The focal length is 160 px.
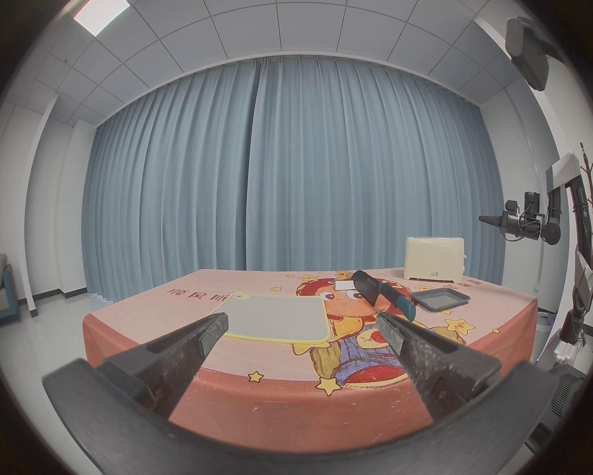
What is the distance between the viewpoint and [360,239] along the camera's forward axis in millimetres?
1215

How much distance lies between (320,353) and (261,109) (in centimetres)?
166.3

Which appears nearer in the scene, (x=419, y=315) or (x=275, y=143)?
(x=419, y=315)

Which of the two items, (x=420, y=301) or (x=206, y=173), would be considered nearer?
(x=420, y=301)

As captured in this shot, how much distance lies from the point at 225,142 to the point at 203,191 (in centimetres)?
46.4

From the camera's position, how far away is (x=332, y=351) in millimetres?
215

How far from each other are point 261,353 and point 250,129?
1.52 metres

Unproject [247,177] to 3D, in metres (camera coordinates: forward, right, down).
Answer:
(1.182, -0.377, -0.461)

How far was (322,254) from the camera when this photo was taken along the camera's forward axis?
121.9cm

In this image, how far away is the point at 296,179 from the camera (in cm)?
121.1

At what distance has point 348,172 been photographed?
1206 millimetres

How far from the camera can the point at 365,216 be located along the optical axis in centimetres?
121.6

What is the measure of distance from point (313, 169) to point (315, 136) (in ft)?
0.98

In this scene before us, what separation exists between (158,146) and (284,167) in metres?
1.40

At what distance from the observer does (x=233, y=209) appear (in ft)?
3.88

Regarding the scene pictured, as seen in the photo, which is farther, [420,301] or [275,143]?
[275,143]

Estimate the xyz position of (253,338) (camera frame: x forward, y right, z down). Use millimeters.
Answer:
(244, -74, 174)

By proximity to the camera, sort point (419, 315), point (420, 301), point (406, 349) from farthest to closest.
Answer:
1. point (420, 301)
2. point (419, 315)
3. point (406, 349)

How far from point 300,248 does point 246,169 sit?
75.7 centimetres

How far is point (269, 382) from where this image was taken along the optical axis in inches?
6.08

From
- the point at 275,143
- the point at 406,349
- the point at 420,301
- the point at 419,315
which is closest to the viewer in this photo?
the point at 406,349

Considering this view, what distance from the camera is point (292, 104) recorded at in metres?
1.19

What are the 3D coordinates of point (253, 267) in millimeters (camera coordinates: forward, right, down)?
(1205, -328, 240)
